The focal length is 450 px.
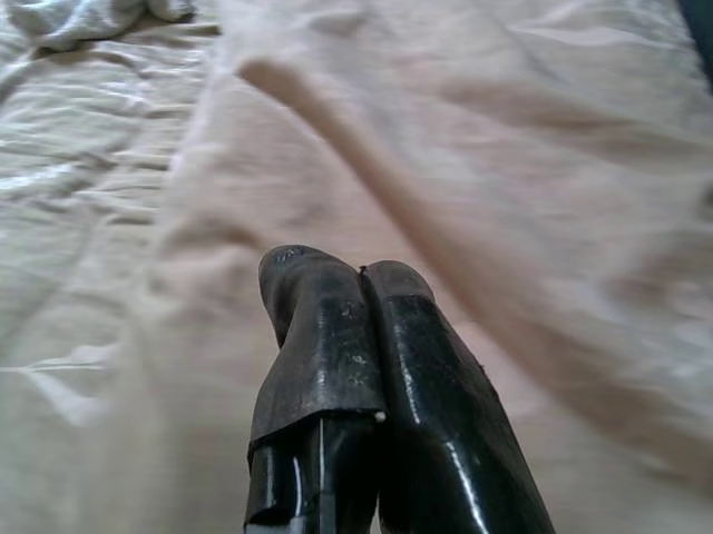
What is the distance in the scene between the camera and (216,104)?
9.59 inches

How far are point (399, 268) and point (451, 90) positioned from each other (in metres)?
0.188

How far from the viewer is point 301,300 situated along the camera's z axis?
7.2cm

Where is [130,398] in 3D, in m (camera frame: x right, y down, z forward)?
(-0.076, 0.045, 0.148)

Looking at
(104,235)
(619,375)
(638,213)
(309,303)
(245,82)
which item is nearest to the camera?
(309,303)

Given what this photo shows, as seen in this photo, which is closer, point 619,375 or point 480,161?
point 619,375

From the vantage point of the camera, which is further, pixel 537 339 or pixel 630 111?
pixel 630 111

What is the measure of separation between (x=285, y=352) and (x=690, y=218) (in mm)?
209

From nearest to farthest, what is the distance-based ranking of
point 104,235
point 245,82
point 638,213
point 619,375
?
1. point 619,375
2. point 638,213
3. point 245,82
4. point 104,235

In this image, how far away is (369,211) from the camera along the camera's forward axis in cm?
19.4

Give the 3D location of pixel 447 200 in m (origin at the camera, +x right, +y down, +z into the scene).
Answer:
(0.040, -0.028, 0.197)

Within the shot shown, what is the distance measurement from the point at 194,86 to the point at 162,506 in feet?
1.299

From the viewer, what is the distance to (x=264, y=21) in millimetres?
292

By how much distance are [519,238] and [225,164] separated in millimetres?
140

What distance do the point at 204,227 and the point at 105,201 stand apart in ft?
0.692

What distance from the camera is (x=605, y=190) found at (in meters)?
0.207

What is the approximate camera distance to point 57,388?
26.7 centimetres

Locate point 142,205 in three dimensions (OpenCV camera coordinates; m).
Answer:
(-0.169, -0.046, 0.349)

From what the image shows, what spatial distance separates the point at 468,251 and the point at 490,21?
182 millimetres

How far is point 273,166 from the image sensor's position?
21.3 centimetres

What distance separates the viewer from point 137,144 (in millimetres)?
387

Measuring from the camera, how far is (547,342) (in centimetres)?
15.6

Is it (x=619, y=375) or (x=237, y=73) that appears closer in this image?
(x=619, y=375)
